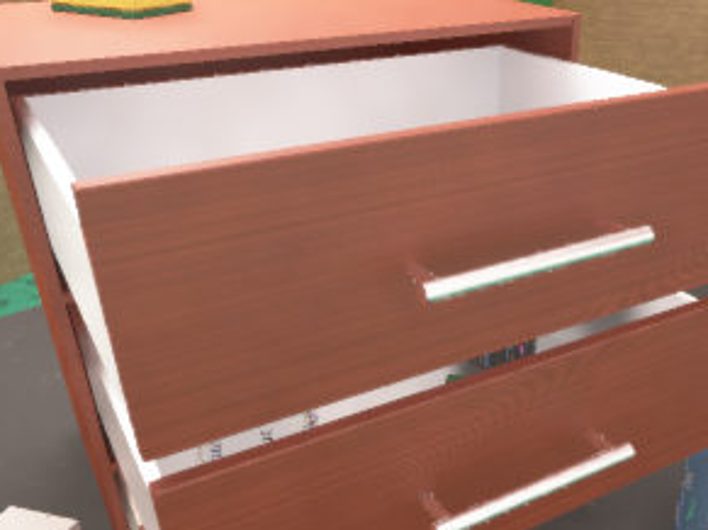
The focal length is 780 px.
The actual distance between the spot at 349,66 and the spot at 689,492 is close to 19 inches.
From the viewpoint of this photo, the spot at 349,66 is 27 inches away.
In this photo, of the spot at 689,492 and the spot at 480,344, the more distant one is the spot at 689,492.
The spot at 480,344 and the spot at 295,47 are 10 inches apart.
